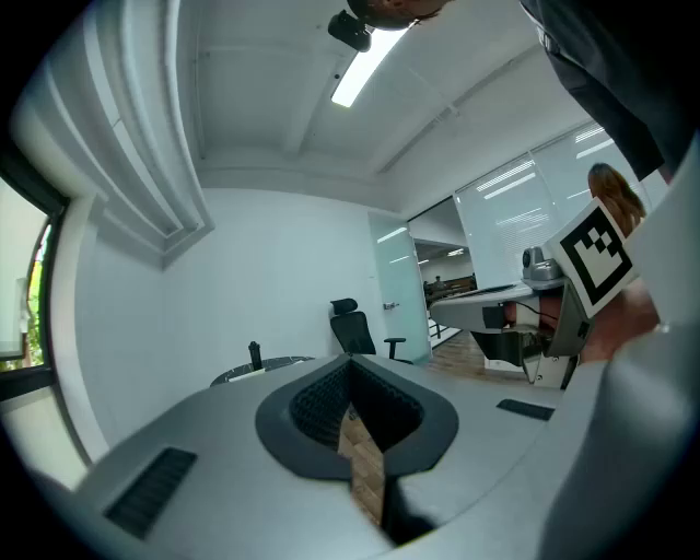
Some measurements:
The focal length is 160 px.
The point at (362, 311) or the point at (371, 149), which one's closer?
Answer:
The point at (362, 311), by the look of it.
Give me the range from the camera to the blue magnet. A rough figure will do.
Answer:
I'd need a view that shows the blue magnet, and this one doesn't.
